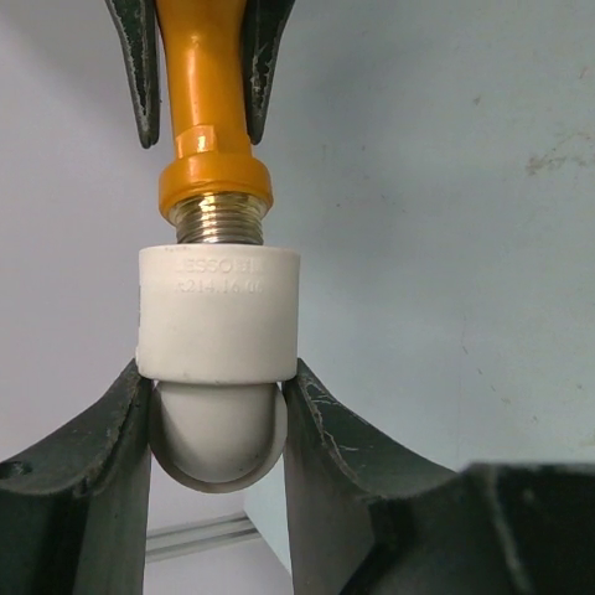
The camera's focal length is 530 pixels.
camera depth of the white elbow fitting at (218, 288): 10.9 centimetres.
